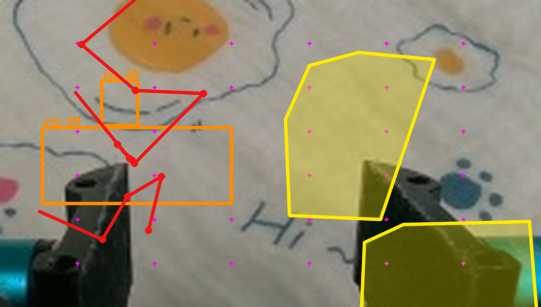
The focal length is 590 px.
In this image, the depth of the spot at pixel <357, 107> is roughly 16.7cm.
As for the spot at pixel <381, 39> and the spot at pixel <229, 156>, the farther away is the spot at pixel <381, 39>.
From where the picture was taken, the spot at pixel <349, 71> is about 17.5cm away.
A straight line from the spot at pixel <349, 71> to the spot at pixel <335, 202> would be 4.5cm long.
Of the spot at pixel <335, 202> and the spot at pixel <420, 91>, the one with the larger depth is the spot at pixel <420, 91>.
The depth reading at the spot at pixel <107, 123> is 15.1cm.
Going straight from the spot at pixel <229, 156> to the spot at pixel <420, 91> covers 6.0cm.
